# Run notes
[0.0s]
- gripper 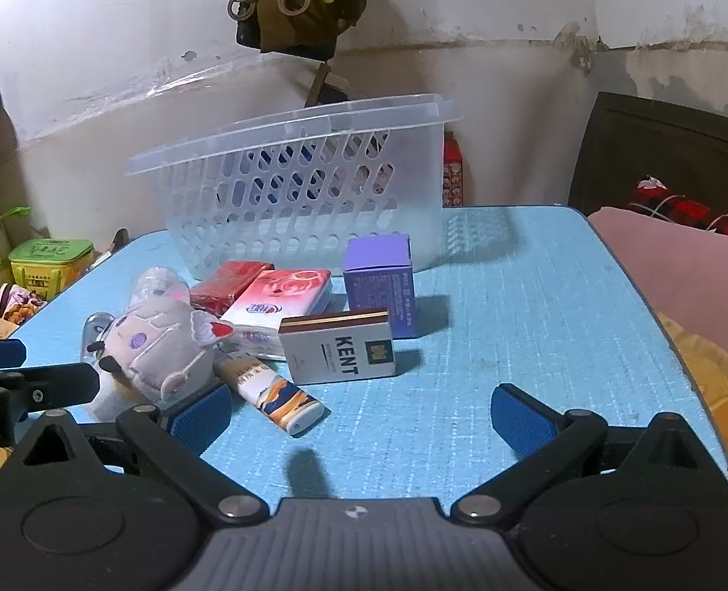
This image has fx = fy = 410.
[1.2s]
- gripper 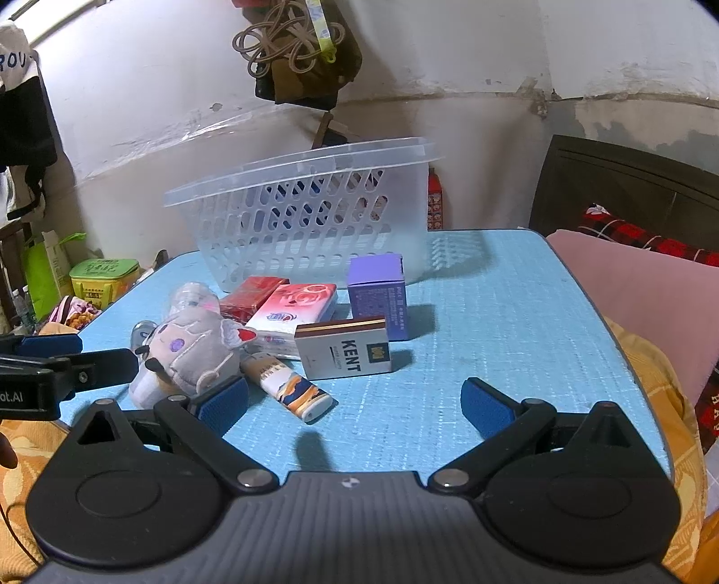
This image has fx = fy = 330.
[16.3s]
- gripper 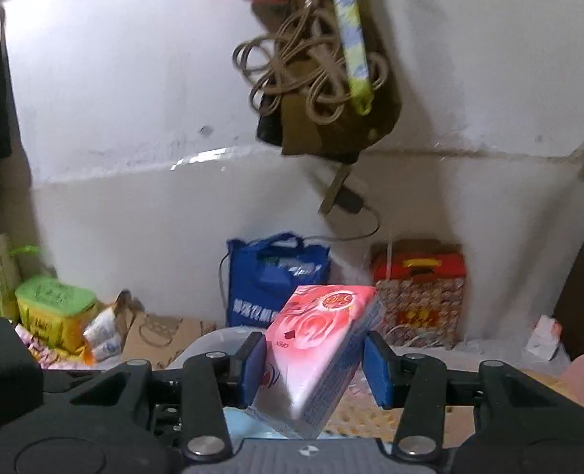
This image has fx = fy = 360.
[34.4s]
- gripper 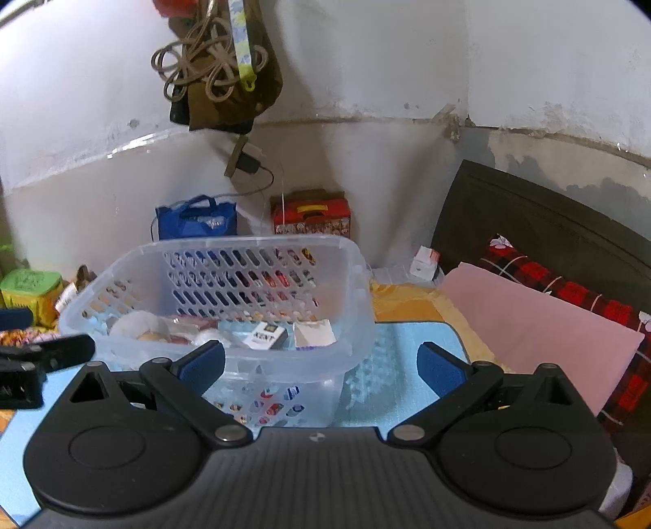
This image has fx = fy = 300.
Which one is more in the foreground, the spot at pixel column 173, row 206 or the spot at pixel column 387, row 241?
The spot at pixel column 173, row 206.
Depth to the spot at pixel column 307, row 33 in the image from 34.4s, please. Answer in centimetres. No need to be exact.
About 73 cm.
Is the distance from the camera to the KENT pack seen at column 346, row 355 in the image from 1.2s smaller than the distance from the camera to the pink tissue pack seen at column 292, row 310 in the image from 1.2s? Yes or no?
Yes.
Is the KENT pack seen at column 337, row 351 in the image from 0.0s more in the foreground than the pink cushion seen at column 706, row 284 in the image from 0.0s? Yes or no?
Yes.
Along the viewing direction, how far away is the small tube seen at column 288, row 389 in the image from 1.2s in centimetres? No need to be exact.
About 19 cm.
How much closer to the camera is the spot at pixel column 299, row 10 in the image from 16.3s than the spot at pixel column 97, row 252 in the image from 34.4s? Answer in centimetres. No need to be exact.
26 cm.
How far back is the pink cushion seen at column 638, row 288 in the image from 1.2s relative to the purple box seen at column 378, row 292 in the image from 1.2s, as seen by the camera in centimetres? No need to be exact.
About 28 cm.
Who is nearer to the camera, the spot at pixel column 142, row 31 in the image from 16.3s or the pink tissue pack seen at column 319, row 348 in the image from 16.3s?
The pink tissue pack seen at column 319, row 348 in the image from 16.3s.
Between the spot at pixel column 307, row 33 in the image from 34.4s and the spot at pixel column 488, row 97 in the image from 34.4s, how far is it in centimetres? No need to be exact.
About 68 cm.
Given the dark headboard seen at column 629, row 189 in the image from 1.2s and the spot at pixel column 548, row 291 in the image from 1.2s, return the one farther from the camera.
The dark headboard seen at column 629, row 189 in the image from 1.2s.
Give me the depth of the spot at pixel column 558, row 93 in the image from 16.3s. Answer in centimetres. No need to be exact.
About 76 cm.
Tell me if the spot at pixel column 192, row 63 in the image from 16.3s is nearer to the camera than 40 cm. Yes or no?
No.
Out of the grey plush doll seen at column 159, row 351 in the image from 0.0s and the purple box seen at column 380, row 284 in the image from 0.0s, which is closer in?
The grey plush doll.
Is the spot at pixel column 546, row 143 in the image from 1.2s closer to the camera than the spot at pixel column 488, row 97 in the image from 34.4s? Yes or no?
No.
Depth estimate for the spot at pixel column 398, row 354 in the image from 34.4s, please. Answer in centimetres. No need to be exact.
About 34 cm.
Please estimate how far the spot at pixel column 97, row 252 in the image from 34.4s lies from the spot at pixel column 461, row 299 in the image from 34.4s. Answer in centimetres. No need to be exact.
About 117 cm.
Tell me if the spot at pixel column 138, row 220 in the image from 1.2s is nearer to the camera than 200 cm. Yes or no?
Yes.
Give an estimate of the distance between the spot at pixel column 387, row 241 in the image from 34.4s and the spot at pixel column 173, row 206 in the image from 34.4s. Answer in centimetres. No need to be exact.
About 79 cm.
